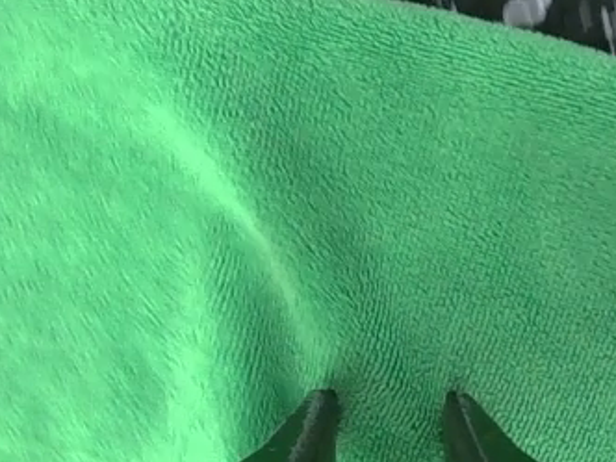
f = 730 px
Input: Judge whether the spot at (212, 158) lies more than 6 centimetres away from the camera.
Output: yep
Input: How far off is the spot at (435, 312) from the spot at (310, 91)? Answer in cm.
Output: 4.8 centimetres
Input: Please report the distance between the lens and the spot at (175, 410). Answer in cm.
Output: 15.6 centimetres
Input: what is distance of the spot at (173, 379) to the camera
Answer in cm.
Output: 15.6 centimetres
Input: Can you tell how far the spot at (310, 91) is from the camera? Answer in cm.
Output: 14.0 centimetres
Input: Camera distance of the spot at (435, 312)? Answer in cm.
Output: 13.9 centimetres
